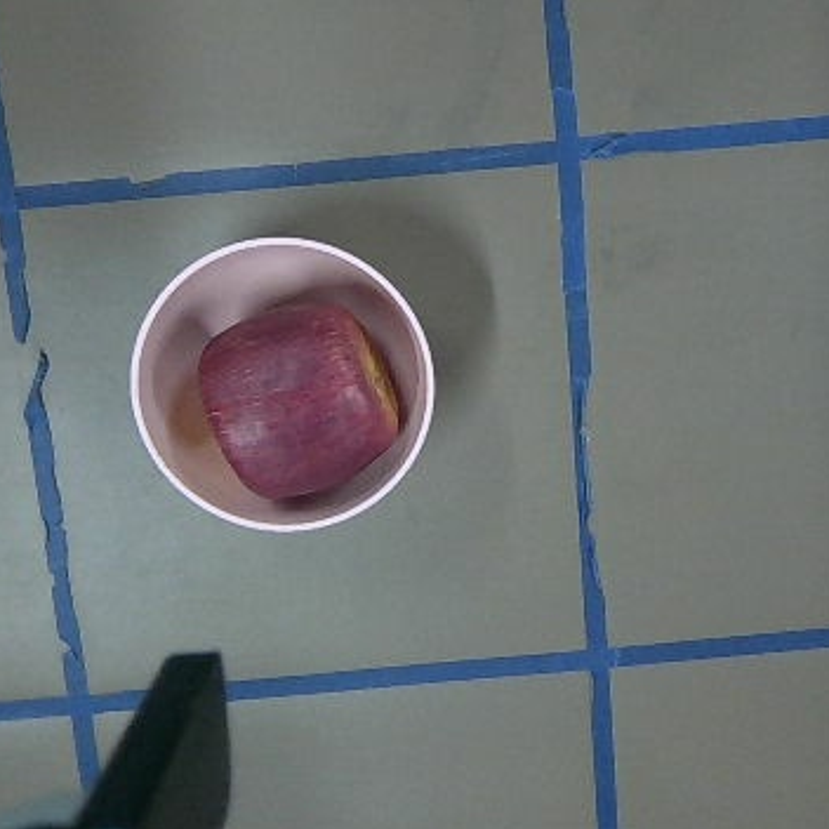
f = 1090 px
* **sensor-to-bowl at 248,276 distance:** 0.466 m
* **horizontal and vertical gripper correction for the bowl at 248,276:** Left 0.110 m, up 0.027 m
